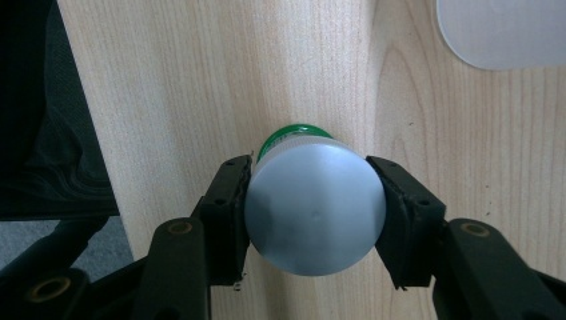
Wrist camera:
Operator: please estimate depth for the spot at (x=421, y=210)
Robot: Roughly 6.9cm.
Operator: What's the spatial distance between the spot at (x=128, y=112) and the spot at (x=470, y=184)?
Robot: About 15.9cm, straight-line.
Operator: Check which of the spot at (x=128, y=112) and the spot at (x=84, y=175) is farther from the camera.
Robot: I think the spot at (x=84, y=175).
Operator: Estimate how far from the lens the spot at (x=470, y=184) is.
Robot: 13.6cm or so.
